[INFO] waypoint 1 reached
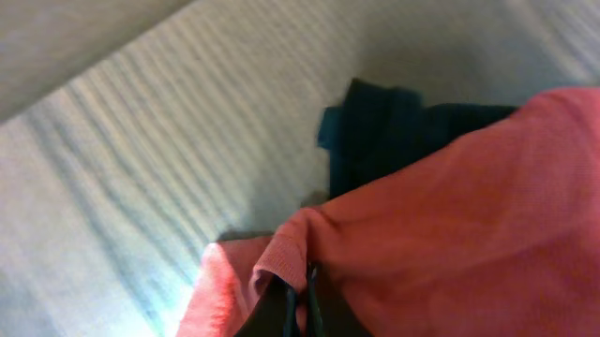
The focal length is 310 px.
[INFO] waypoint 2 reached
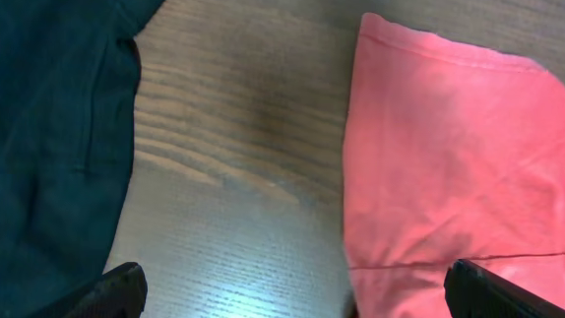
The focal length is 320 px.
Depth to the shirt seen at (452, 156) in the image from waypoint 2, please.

23.9 cm.

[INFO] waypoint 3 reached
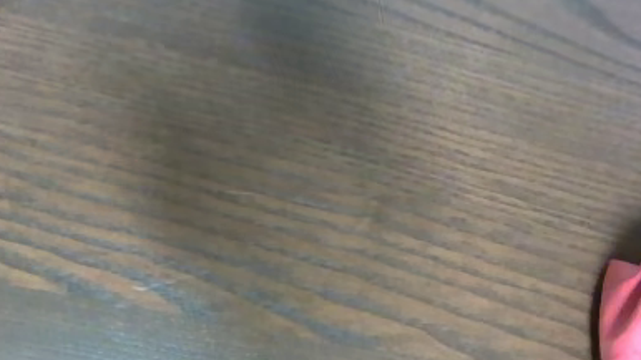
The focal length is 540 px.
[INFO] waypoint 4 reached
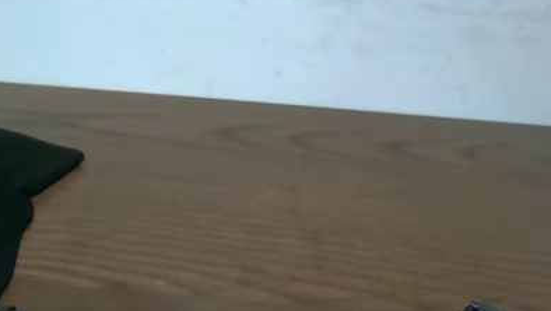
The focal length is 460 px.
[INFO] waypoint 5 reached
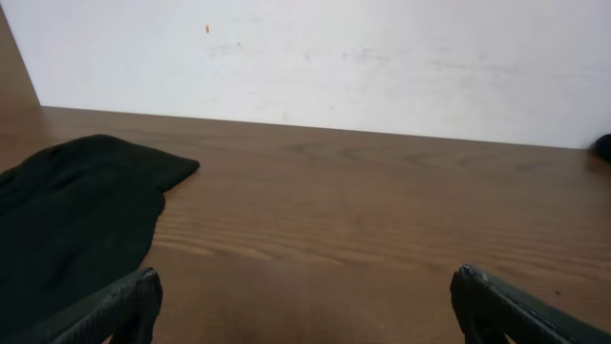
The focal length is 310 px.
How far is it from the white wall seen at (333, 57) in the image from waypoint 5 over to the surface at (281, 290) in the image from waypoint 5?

41.8 cm.

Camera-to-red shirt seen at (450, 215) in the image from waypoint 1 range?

11.5 cm.

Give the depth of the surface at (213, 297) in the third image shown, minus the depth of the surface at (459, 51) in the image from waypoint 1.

14.3 cm.

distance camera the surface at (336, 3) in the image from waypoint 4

56.6 cm.

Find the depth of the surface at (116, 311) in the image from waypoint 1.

11.4 cm.

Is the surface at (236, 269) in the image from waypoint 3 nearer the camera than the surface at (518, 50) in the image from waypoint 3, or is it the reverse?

The surface at (236, 269) in the image from waypoint 3.

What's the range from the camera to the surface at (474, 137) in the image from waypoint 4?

59.5 cm.

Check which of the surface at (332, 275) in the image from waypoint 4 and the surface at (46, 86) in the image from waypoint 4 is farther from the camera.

The surface at (46, 86) in the image from waypoint 4.

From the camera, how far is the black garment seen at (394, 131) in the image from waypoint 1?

12.0 cm.

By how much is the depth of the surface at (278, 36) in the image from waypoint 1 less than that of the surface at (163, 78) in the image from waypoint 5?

45.4 cm.

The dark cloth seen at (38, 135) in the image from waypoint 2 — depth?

24.3 cm.

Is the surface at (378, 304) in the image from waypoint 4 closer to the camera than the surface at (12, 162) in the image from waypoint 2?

Nope.

